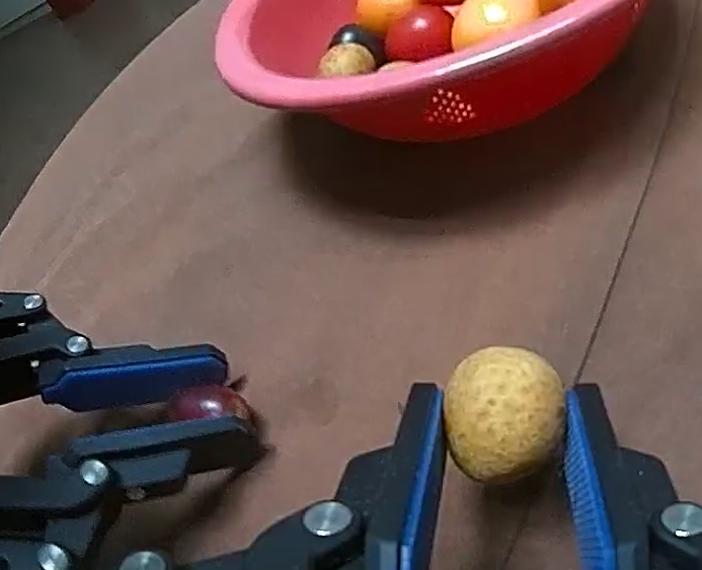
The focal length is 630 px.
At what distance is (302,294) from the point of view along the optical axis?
8.36 inches

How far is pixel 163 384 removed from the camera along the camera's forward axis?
19.0 centimetres

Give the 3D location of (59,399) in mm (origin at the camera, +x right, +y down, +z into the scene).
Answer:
(-93, 36, 177)

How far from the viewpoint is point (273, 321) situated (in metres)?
0.212

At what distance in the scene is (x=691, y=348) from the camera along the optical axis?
0.139 m

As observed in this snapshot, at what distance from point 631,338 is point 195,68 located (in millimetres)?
312

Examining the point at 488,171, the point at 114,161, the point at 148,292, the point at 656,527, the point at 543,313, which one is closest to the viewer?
the point at 656,527

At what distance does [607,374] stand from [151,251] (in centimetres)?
20.1

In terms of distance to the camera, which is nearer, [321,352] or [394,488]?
[394,488]

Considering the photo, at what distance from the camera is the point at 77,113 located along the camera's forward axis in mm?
1827

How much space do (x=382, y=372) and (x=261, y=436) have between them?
44 millimetres

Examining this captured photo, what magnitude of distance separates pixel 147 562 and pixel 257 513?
0.333 ft

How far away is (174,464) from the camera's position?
16.1 cm

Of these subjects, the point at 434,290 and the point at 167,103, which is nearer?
the point at 434,290

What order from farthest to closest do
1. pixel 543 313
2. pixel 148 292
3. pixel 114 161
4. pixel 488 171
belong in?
1. pixel 114 161
2. pixel 148 292
3. pixel 488 171
4. pixel 543 313

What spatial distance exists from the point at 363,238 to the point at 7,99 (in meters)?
2.867

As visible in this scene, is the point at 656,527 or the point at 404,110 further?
the point at 404,110

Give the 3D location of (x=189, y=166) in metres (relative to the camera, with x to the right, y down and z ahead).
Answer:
(-0.081, -0.056, 0.294)

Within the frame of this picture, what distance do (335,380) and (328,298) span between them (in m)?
0.031

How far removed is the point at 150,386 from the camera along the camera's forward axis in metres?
0.188

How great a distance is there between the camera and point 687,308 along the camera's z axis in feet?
0.476

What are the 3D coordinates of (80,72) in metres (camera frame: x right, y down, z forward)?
(-1.044, -0.746, 2.064)

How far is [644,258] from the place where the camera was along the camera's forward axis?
6.26 inches
